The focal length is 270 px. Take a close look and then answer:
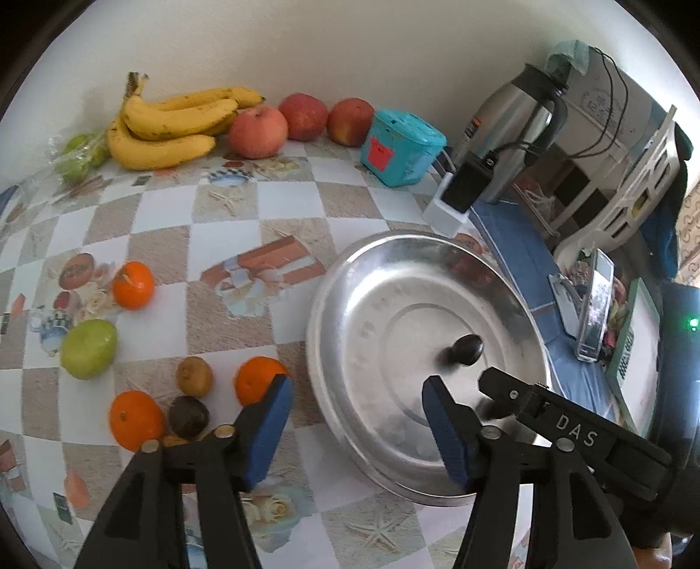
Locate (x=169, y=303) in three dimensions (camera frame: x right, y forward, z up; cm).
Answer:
(-14.3, 17.4, 0.4)

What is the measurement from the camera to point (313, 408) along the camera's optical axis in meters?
0.175

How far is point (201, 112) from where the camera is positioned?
8.32 inches

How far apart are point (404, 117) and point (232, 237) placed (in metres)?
0.246

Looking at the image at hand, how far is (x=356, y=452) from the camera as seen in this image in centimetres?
13.8

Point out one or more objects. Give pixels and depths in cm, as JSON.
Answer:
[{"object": "orange", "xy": [258, 380], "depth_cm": 14.4}]

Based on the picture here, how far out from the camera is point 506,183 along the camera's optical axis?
385 mm

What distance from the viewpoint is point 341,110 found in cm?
30.9

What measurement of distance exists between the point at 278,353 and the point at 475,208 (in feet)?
1.206

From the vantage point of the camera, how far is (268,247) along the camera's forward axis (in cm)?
22.3

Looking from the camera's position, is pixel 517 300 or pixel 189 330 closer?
pixel 189 330

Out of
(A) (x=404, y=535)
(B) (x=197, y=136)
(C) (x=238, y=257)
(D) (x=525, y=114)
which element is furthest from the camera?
(D) (x=525, y=114)

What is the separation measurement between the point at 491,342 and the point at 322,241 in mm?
196

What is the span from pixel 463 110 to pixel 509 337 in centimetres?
47.4

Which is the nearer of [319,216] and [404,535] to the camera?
[404,535]

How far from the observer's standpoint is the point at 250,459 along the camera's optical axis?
65 mm

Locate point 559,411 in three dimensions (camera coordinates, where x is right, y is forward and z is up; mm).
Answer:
(93, 89, -47)

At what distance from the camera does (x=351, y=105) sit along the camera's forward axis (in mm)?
308
